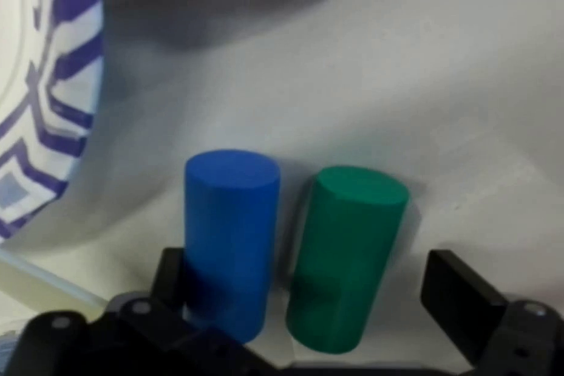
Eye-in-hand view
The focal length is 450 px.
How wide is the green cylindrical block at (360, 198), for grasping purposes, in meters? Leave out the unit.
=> 0.028
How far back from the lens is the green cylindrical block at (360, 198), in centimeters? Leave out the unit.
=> 13.6
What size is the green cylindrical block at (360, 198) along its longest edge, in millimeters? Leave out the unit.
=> 67
